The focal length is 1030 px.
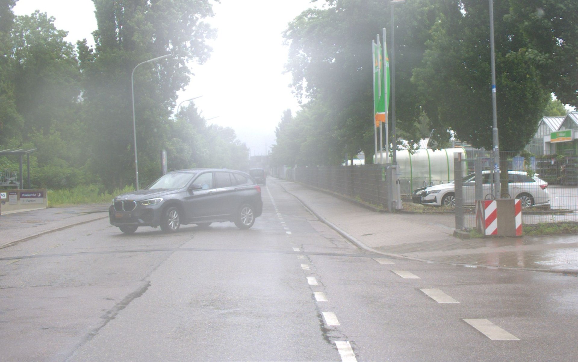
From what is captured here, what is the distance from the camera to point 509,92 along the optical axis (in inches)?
1357

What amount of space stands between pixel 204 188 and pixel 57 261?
392 inches

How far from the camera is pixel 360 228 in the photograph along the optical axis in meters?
25.8

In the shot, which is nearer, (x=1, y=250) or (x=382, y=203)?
(x=1, y=250)

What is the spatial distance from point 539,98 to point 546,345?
27.2 m

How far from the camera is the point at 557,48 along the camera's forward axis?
2291cm

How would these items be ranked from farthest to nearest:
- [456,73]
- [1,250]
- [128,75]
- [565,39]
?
1. [128,75]
2. [456,73]
3. [565,39]
4. [1,250]

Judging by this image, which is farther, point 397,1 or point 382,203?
point 397,1

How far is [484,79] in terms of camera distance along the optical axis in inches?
1408

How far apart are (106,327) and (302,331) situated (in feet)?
5.71

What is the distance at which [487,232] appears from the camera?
2116 centimetres

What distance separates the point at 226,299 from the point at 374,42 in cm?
3735

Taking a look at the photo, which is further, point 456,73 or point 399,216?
point 456,73

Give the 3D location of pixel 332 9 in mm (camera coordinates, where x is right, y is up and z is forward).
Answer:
(2112, 7773, 48221)

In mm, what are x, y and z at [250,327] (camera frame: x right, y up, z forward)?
(-339, -1355, 9397)

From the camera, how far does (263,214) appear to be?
2757 centimetres

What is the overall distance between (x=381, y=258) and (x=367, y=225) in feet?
30.3

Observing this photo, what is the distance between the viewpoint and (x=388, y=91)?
41935mm

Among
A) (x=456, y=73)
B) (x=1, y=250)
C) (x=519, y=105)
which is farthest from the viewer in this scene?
(x=456, y=73)

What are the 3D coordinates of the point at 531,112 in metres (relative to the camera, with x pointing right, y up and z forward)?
(8.26, 2.16, 34.86)

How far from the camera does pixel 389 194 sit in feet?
126

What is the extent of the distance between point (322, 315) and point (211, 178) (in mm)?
15923

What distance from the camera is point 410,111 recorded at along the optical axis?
47.7m
